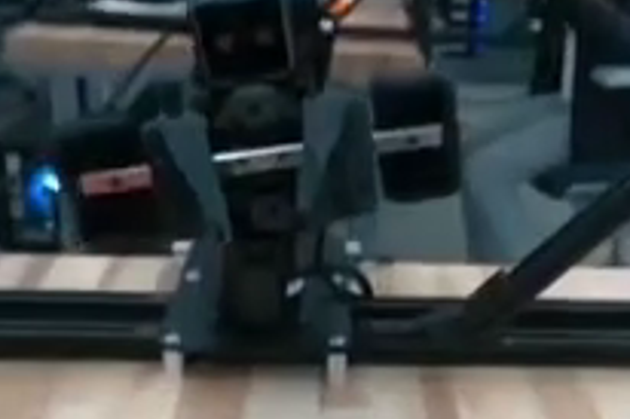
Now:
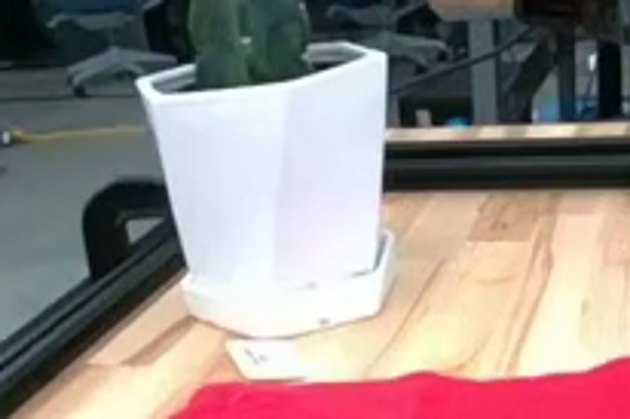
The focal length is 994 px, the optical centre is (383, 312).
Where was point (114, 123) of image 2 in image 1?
out of view
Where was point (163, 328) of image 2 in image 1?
out of view
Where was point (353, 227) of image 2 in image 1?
out of view
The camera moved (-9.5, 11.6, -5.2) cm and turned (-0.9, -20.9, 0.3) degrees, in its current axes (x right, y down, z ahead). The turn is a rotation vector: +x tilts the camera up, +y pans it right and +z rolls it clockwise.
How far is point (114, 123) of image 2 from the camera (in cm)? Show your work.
In image 1: out of view, so can't triangulate
Depth by eye ≈ 464.4 cm
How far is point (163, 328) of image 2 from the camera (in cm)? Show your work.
In image 1: out of view, so can't triangulate
Depth by eye ≈ 58.7 cm
